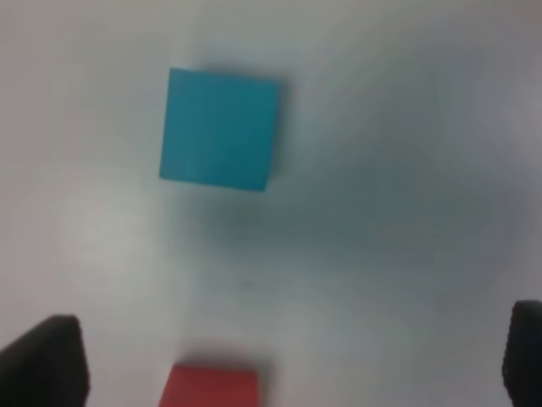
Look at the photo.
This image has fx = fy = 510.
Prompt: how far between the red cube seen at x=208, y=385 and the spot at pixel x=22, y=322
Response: 0.086 m

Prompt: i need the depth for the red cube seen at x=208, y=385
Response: 0.216 m

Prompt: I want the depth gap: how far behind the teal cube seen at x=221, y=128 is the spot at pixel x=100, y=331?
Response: 0.043 m

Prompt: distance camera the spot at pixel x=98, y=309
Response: 0.225 m

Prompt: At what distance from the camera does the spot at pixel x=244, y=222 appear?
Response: 0.226 m

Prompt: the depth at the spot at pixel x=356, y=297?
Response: 0.231 m

